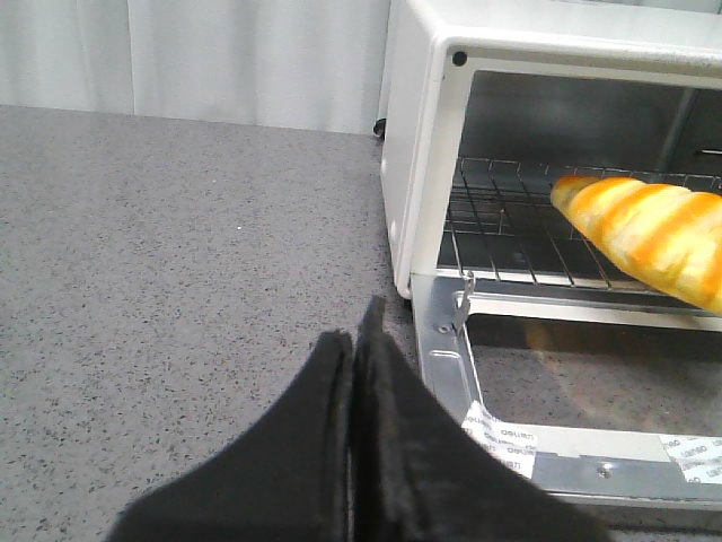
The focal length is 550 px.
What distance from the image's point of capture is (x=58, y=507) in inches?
10.47

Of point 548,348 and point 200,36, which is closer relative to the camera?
point 548,348

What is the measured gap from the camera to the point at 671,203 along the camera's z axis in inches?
13.44

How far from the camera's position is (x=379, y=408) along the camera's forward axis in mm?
87

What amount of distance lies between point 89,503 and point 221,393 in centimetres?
8.8

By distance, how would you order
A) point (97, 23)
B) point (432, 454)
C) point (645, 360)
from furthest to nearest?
point (97, 23), point (645, 360), point (432, 454)

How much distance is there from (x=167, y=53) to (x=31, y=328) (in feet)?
1.402

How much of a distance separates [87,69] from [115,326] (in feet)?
1.474

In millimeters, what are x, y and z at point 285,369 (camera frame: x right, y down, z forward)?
(-49, 80, 356)

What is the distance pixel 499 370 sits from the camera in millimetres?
371

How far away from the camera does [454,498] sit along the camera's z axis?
0.061 m

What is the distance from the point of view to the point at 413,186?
36.0 centimetres

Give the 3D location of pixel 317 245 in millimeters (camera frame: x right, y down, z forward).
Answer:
(-39, 0, 491)

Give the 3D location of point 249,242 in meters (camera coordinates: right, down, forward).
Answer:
(-0.098, -0.003, 0.484)

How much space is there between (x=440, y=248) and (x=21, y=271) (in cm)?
31.7

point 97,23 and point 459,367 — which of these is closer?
point 459,367

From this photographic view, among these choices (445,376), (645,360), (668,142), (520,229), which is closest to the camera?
(445,376)

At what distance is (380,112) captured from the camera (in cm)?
73.2

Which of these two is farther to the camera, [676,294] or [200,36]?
[200,36]

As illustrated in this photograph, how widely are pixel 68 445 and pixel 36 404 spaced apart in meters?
0.039

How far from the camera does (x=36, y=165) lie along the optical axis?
576mm

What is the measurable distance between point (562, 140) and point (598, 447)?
0.352m

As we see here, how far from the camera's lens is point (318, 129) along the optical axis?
29.16 inches
